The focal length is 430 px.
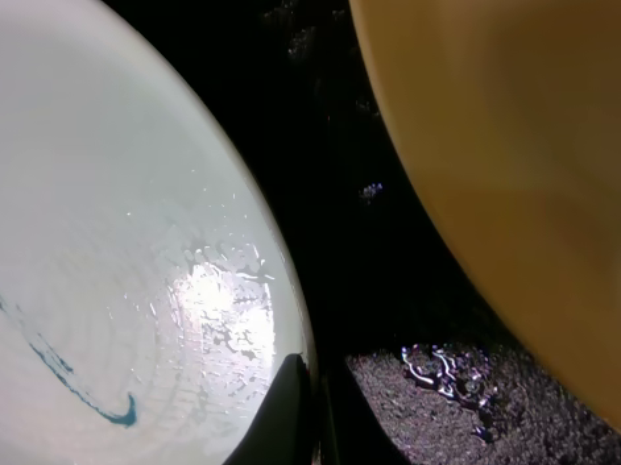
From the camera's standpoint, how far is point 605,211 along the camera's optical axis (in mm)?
69

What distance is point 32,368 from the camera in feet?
0.410

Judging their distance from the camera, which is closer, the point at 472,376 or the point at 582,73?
the point at 582,73

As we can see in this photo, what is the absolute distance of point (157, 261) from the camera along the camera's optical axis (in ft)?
0.334

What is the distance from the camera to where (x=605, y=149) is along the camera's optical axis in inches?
2.62

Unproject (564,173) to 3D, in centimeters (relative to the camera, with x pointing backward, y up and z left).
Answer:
(-6.8, 0.9, -4.0)

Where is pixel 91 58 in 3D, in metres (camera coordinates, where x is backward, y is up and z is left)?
(-0.090, 0.037, 0.047)

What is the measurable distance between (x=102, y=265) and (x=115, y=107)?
0.040 metres

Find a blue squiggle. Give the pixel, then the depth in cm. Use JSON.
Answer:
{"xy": [42, 352], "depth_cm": 12.2}

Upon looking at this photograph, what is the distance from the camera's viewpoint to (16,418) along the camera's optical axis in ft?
0.437

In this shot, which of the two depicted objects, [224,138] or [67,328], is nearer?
[224,138]

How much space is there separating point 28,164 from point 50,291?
0.035 meters

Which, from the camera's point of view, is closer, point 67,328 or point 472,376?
point 472,376

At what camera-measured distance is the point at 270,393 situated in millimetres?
76

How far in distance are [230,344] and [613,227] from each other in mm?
81

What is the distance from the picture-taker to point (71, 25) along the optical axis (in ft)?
0.288

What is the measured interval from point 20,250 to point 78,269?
1.9cm

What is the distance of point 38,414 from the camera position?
13.0cm
